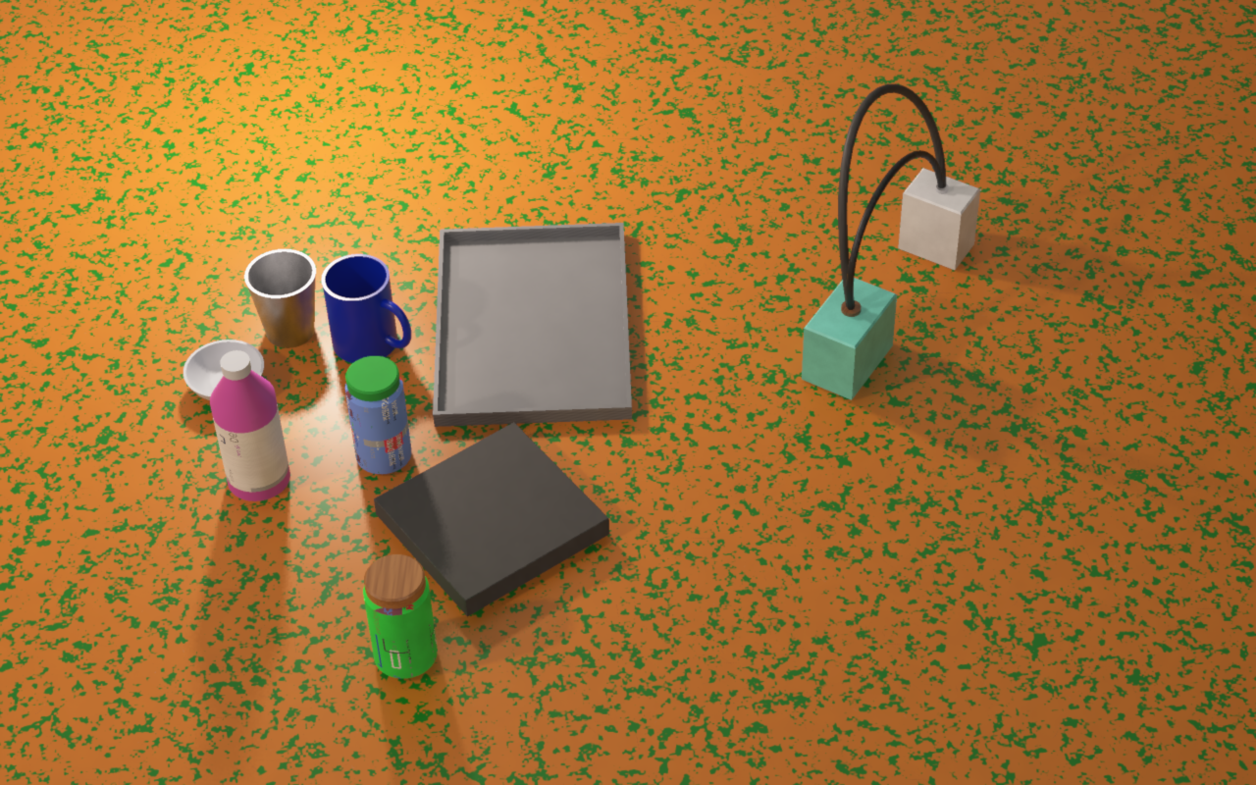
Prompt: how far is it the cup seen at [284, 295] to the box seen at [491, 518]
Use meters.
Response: Around 0.37 meters.

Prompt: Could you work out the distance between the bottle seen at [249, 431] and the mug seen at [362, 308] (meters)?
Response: Around 0.23 meters.

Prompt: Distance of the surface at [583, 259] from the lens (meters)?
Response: Around 2.70 meters.

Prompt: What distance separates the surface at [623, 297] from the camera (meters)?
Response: Around 2.63 meters.

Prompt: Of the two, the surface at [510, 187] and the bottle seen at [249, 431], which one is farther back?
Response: The surface at [510, 187].

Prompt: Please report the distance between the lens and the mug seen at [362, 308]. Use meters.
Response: Around 2.53 meters.

